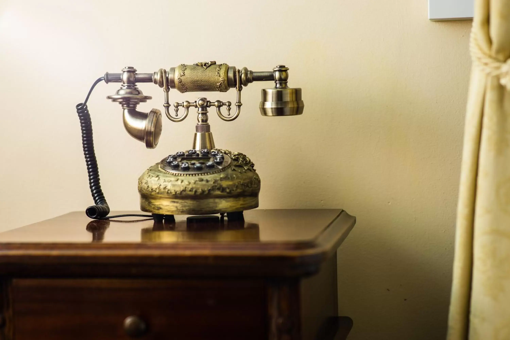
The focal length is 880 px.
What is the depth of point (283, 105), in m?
1.192
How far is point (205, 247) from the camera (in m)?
0.992
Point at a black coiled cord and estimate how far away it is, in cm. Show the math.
Pixel: (92, 163)
Endpoints: (94, 82), (103, 218)
Span in the image = sqrt((103 - 94)**2 + (218 - 82)**2) = 136 px
Actual span ~ 19.6 cm
Depth = focal length * actual span / span in the image = 880 * 19.6 / 136 = 126.8 cm
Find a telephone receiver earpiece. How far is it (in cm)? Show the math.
Pixel: (144, 125)
Endpoints: (123, 110), (159, 137)
Span in the image = sqrt((159 - 123)**2 + (137 - 110)**2) = 45 px
Actual span ~ 6.2 cm
Depth = focal length * actual span / span in the image = 880 * 6.2 / 45 = 121.2 cm
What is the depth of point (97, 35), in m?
1.371
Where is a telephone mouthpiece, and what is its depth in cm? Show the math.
Pixel: (281, 102)
Endpoints: (260, 102), (302, 101)
Span in the image = sqrt((302 - 260)**2 + (102 - 101)**2) = 42 px
Actual span ~ 5.8 cm
Depth = focal length * actual span / span in the image = 880 * 5.8 / 42 = 121.5 cm
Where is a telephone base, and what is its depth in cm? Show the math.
Pixel: (200, 184)
Endpoints: (138, 187), (259, 180)
Span in the image = sqrt((259 - 138)**2 + (187 - 180)**2) = 121 px
Actual span ~ 15.7 cm
Depth = focal length * actual span / span in the image = 880 * 15.7 / 121 = 114.2 cm
